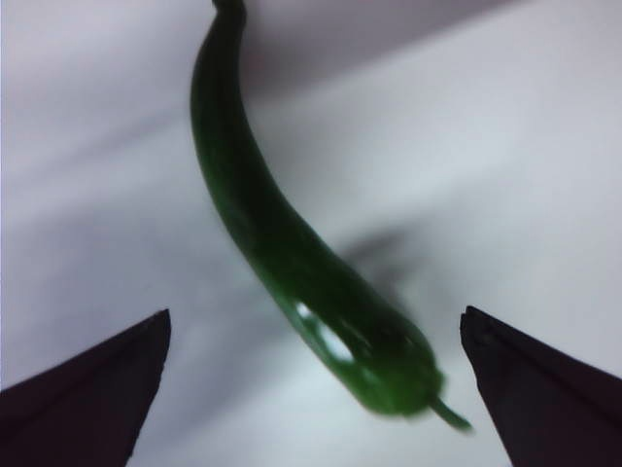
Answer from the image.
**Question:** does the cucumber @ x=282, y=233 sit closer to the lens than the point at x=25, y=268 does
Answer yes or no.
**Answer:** Yes

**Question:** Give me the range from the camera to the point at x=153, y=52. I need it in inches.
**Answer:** 6.7 in

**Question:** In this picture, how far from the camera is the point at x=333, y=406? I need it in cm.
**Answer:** 17.8 cm

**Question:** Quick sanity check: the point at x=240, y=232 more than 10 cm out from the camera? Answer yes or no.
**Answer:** Yes

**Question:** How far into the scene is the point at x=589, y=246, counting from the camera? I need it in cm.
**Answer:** 18.7 cm

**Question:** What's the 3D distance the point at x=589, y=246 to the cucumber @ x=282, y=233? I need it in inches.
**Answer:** 5.3 in

